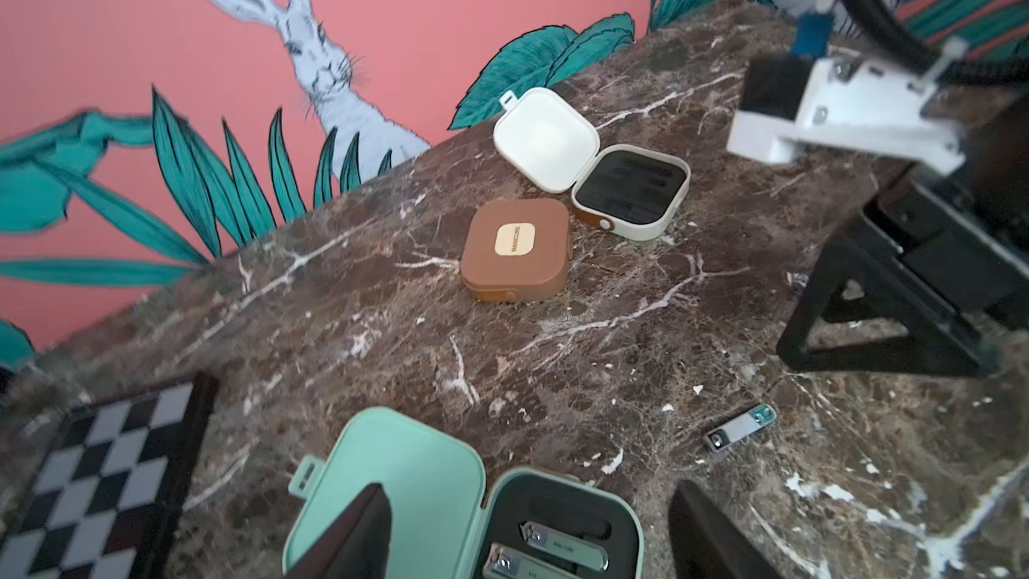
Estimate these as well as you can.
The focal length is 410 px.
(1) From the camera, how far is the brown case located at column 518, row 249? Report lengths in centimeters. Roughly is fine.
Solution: Close to 41 cm.
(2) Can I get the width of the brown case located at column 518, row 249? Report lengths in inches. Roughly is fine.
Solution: The brown case located at column 518, row 249: about 4 in.
